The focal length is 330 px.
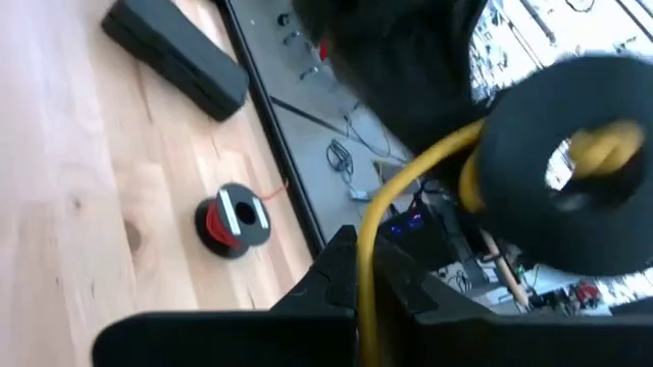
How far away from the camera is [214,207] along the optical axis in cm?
30.5

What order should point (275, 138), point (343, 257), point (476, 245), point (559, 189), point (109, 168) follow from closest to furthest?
point (343, 257), point (559, 189), point (109, 168), point (275, 138), point (476, 245)

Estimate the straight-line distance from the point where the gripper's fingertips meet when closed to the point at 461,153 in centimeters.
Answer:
5.0

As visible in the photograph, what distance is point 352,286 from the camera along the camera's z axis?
6.7 centimetres

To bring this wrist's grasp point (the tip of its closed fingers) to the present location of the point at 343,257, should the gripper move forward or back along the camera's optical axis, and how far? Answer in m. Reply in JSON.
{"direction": "back", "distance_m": 0.027}

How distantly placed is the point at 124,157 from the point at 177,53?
136 millimetres

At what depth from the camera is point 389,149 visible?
428.0 cm

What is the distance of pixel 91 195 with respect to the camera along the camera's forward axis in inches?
9.57

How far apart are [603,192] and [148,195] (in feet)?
0.983

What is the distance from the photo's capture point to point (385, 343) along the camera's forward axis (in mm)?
75

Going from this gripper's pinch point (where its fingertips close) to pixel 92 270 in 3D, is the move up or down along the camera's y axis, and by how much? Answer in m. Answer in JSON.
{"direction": "down", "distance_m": 0.039}

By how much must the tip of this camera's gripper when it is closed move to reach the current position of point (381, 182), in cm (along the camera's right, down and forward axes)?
(52.4, -4.3, 327.3)

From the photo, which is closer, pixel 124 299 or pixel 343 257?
pixel 343 257

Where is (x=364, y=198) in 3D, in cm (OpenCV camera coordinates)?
(30.3, 10.9, 278.7)

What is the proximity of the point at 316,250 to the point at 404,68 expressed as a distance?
342 millimetres

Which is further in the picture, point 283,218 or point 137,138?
point 283,218

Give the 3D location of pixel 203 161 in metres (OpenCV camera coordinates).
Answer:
(-0.135, -0.026, 0.357)

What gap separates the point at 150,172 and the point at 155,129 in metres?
0.053

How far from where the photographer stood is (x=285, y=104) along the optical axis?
2.427m

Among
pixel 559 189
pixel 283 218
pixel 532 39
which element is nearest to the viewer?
pixel 559 189

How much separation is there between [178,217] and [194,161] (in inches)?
2.90

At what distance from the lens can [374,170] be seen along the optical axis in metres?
3.409

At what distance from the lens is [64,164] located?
238 mm

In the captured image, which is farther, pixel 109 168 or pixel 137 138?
pixel 137 138

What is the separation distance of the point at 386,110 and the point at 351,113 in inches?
144.16

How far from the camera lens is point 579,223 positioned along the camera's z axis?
9.8cm

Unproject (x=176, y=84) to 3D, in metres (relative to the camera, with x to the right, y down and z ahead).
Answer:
(-0.172, -0.114, 0.370)
